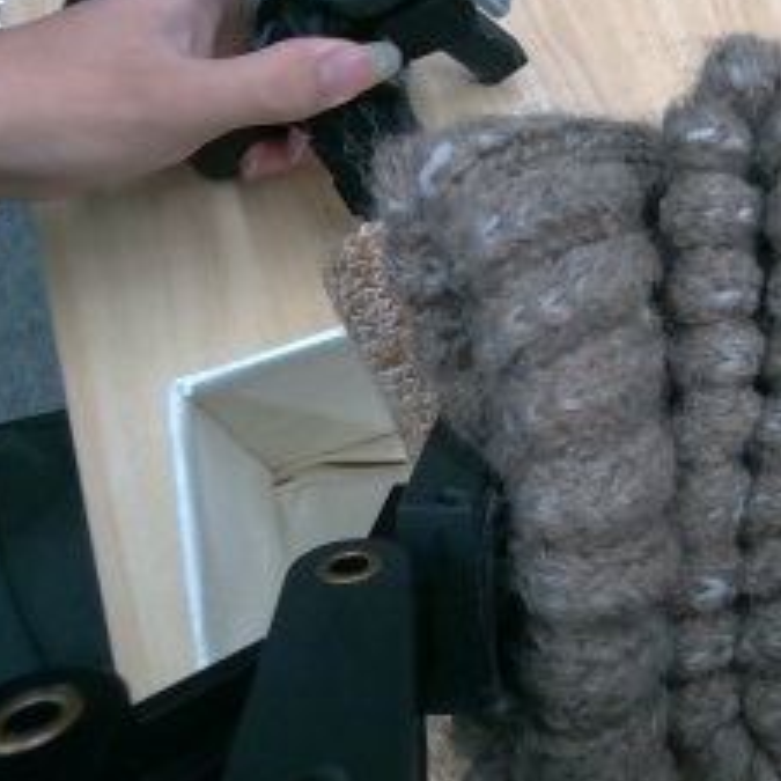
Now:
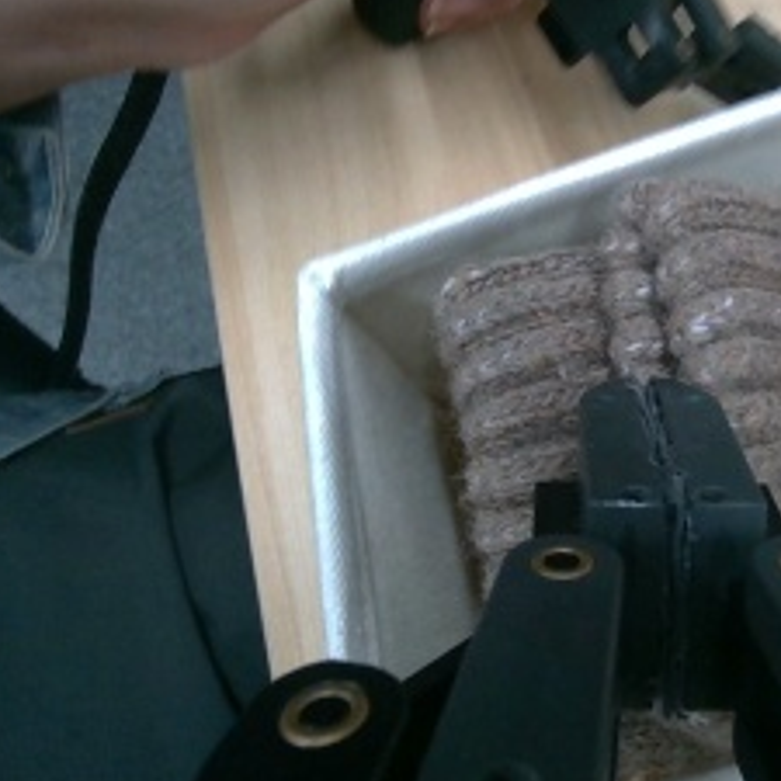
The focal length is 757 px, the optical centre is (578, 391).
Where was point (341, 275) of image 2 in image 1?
[200, 386]
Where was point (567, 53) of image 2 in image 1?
[353, 207]
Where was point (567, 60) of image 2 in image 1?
[353, 211]
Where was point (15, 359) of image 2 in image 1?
out of view
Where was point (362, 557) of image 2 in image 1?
[211, 569]
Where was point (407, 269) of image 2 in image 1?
[239, 389]
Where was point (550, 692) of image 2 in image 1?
on the gripper
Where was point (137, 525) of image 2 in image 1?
out of view
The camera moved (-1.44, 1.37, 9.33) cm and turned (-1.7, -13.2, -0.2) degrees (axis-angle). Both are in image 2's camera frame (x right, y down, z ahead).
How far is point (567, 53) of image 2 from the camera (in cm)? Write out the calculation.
In image 1: (353, 207)
Lens distortion: small
With the camera's turn undone = (353, 207) rotated by (1.7, 13.2, 0.2) degrees = (533, 190)
Shift in y = 190 − 53 = 137 px
Pixels from centre = 190 − 391 = -201 px
Depth = (focal length × move down − pixels from centre × move ahead) ÷ shift = (757 × 1.37 − (-201) × 9.33) ÷ 137 = (1037.09 − (-1875.33)) ÷ 137 = 2912.42 ÷ 137 = 21.3 cm
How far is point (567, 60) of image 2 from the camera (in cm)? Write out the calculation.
In image 1: (353, 211)
Lens distortion: small
With the camera's turn undone = (353, 211) rotated by (1.7, 13.2, 0.2) degrees = (533, 194)
Shift in y = 194 − 60 = 134 px
Pixels from centre = 194 − 391 = -197 px
Depth = (focal length × move down − pixels from centre × move ahead) ÷ shift = (757 × 1.37 − (-197) × 9.33) ÷ 134 = (1037.09 − (-1838.01)) ÷ 134 = 2875.1 ÷ 134 = 21.5 cm
